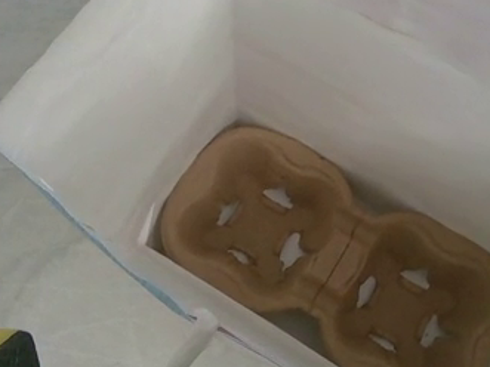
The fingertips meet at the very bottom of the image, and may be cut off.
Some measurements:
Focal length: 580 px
How far is it from the fingertips to the brown two-cup carrier at pixel (333,264)? Measure in m.
Answer: 0.266 m, roughly.
